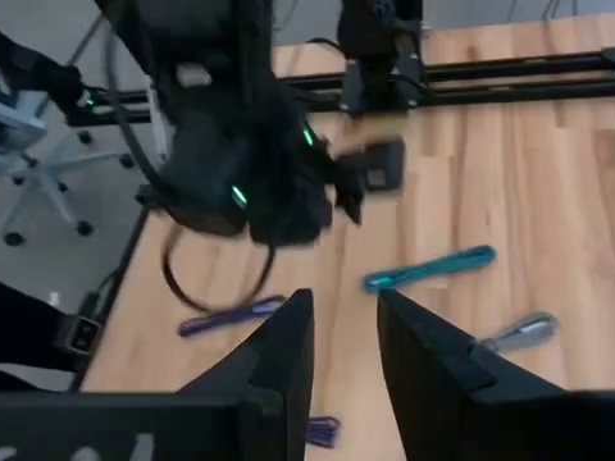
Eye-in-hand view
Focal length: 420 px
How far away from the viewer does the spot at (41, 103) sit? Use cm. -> About 159.9 cm from the camera.
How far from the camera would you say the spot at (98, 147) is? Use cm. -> About 211.9 cm from the camera.
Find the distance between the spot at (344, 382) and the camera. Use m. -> Approximately 0.485 m.
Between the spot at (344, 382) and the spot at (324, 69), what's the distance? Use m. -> About 0.547 m apart.
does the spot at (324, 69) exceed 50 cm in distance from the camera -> yep
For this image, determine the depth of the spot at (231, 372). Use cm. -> About 6.3 cm from the camera.
